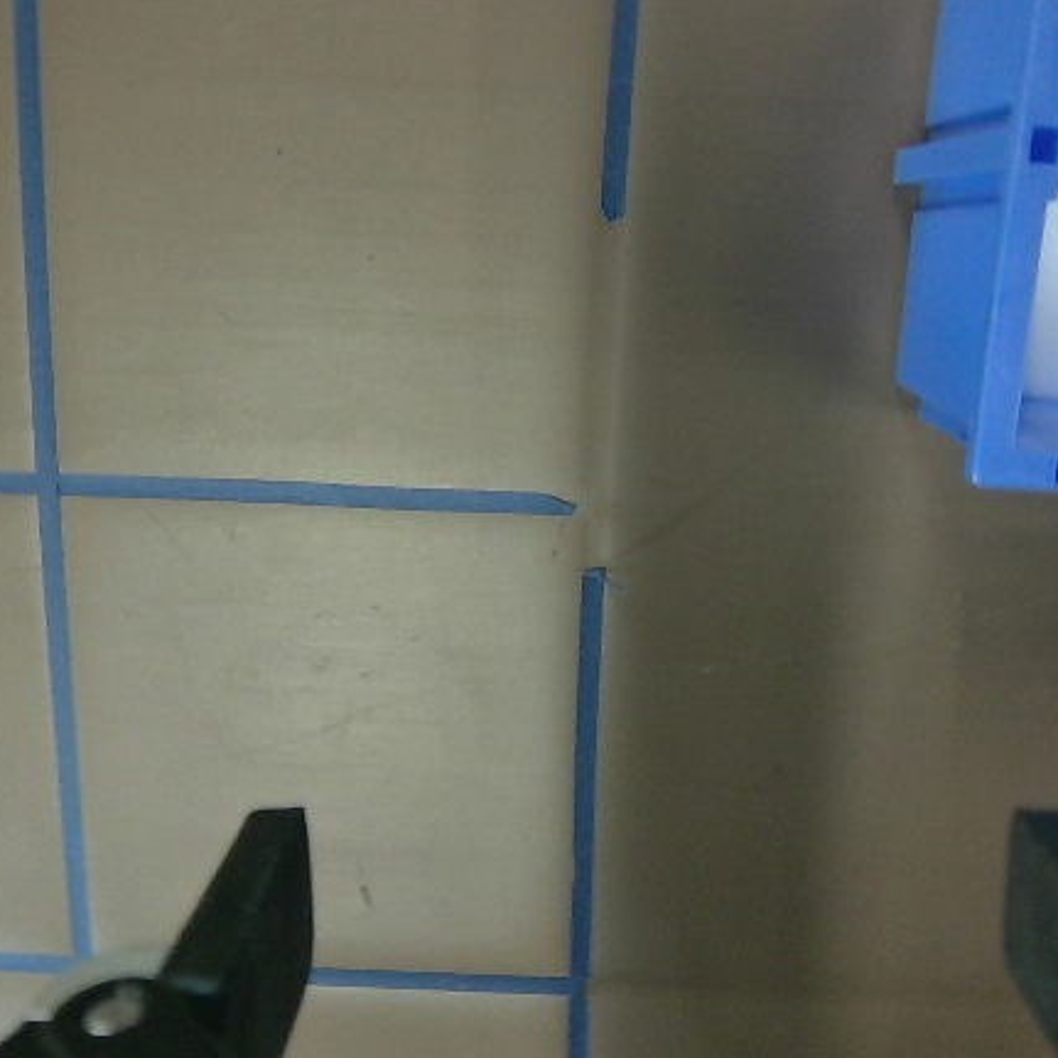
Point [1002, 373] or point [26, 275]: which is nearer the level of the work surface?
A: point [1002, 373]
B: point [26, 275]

B

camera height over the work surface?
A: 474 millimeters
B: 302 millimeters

A

